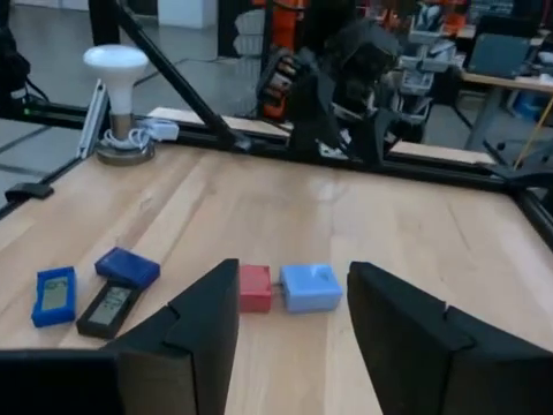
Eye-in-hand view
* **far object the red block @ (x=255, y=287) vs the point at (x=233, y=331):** red block @ (x=255, y=287)
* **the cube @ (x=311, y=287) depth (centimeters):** 37.8
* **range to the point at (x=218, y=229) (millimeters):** 488
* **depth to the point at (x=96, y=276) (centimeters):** 39.3
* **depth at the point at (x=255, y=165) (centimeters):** 65.7
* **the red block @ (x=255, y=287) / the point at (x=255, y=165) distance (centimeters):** 32.7
